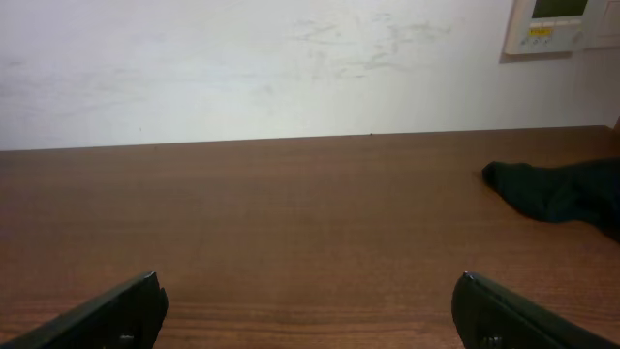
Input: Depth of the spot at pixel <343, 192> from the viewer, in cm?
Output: Its depth is about 44.9 cm.
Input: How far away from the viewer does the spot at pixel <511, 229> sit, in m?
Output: Depth: 0.360 m.
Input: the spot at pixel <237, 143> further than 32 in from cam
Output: no
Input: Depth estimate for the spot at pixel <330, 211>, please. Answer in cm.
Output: I'd say 40.9 cm.
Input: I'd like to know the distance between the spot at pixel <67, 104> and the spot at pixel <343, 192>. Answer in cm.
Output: My estimate is 55.7 cm.
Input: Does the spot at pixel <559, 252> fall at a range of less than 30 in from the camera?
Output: yes
